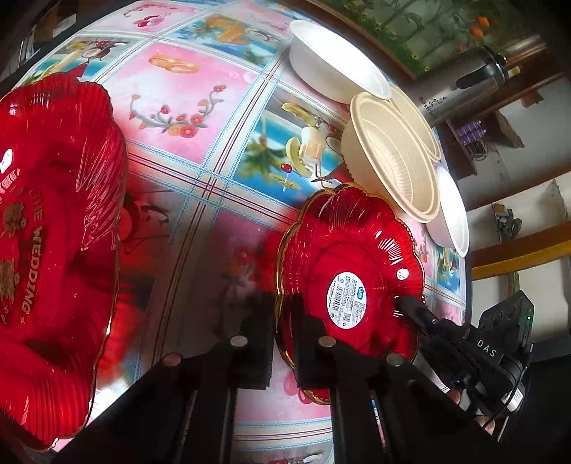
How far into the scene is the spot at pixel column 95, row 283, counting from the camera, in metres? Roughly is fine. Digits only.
0.08
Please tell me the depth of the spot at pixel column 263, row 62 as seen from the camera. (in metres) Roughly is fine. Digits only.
0.18
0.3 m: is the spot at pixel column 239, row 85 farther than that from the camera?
no
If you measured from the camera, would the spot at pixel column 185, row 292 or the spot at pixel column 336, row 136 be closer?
spot at pixel column 185, row 292
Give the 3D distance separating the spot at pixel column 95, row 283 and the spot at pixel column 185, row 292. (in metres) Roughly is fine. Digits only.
0.05
